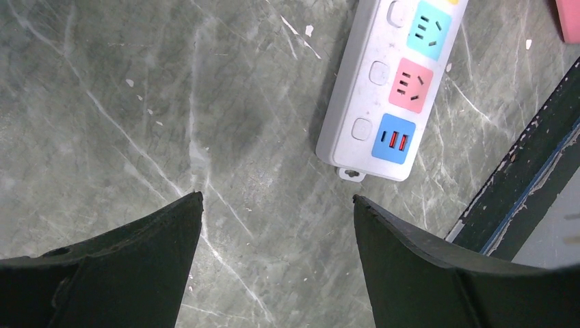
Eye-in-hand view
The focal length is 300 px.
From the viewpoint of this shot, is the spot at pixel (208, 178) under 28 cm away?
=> yes
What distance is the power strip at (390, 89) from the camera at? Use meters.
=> 0.217 m
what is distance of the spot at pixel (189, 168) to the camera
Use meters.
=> 0.209 m
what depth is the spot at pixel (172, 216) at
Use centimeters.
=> 11.0 cm
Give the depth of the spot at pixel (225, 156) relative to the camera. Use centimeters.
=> 21.7 cm
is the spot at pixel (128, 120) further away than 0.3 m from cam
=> no
